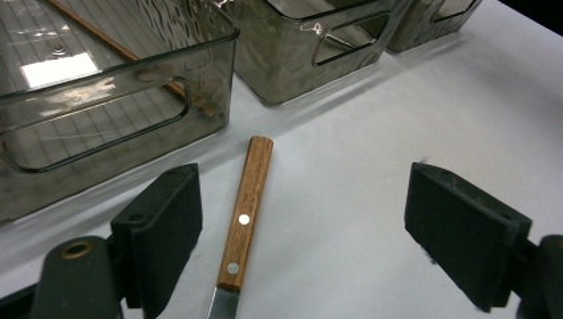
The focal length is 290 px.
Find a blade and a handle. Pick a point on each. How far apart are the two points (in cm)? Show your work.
Blade: pixel (226, 297), depth: about 14.7 cm
Handle: pixel (260, 146), depth: about 19.4 cm
Difference across the image: about 8.0 cm
Depth difference = 19.4 - 14.7 = 4.7 cm
Total distance = sqrt(difference across the image^2 + depth difference^2) = sqrt(8.0^2 + 4.7^2) = 9.3 cm
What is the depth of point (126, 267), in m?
0.065
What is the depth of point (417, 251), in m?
0.186
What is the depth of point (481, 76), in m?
0.326
